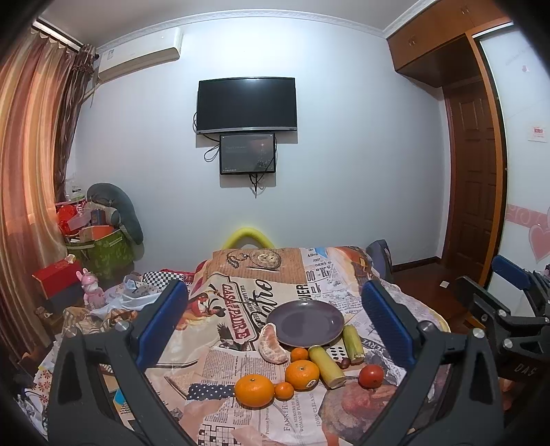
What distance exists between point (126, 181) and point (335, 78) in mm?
1935

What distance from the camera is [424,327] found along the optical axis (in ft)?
0.21

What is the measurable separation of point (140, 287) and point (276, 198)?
1143 millimetres

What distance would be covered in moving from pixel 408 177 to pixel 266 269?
1.68m

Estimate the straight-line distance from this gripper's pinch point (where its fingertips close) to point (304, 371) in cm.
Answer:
29.4

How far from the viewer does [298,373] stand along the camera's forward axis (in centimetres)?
30.1

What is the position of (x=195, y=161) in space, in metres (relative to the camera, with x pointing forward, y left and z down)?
(1.456, 0.599, -0.444)

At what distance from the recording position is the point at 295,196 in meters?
1.60

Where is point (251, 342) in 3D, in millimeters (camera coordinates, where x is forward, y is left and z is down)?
(425, 55, 280)

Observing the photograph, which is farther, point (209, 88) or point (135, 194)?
point (135, 194)

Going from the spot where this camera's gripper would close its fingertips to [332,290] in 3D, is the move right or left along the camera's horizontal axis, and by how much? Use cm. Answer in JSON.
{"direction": "right", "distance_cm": 19.4}

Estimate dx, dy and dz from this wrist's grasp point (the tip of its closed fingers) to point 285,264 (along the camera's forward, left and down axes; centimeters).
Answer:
(70.4, -4.0, 13.9)

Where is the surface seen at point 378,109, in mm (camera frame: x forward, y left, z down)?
(1520, -918, -994)

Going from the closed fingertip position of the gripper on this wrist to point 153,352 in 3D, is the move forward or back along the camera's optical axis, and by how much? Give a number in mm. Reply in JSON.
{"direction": "back", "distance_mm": 62}

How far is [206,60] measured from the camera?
128.0 centimetres

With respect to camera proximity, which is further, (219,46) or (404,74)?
(404,74)

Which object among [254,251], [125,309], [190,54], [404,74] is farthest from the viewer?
[404,74]

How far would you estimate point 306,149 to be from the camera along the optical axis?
1533mm

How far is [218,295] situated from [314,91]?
1591mm

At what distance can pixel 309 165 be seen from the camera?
1.56 m

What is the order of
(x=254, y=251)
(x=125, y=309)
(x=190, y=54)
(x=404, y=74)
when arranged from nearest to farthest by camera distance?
(x=125, y=309), (x=254, y=251), (x=190, y=54), (x=404, y=74)

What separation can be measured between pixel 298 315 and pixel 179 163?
1.39 metres

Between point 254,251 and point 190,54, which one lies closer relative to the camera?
point 254,251

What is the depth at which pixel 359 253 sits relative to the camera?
2.906ft

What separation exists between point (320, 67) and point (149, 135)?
1505 mm

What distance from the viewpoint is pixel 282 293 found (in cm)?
67.6

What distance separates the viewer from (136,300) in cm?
62.1
